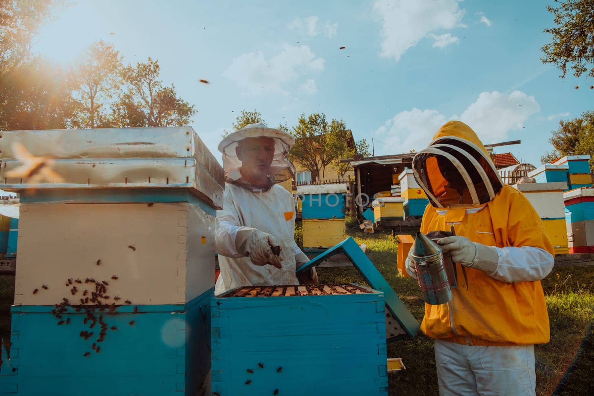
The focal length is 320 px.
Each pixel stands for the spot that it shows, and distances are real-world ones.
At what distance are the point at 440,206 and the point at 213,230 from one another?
1.37m

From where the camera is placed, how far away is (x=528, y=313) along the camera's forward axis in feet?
5.28

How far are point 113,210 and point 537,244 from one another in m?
1.92

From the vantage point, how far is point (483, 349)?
5.49ft

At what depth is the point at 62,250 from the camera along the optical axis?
1.19 metres

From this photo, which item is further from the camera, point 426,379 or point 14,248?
point 14,248

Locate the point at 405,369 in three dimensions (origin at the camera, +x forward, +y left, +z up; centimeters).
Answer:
(306, -103, -162)

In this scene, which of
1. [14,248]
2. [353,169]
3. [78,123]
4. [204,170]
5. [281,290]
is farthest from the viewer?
[78,123]

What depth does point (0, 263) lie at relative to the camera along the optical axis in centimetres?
393

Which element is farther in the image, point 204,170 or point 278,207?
point 278,207

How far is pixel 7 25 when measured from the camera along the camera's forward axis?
1478 cm

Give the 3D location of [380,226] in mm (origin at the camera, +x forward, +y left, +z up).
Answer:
(9438, -2431, -817)

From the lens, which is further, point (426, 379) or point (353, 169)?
point (353, 169)

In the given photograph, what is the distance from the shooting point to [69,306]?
116 centimetres

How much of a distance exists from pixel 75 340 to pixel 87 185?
1.82 ft

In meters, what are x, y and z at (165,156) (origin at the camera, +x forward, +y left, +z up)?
(1.21, 0.49, 0.16)

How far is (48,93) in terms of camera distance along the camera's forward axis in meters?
16.3

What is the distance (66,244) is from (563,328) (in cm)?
473

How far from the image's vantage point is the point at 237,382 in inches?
46.3

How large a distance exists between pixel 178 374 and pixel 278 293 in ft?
1.69

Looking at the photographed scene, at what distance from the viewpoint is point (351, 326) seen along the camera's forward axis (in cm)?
120

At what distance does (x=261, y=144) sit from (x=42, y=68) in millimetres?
19211

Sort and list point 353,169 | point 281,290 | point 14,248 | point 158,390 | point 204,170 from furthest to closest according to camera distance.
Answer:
point 353,169 → point 14,248 → point 281,290 → point 204,170 → point 158,390
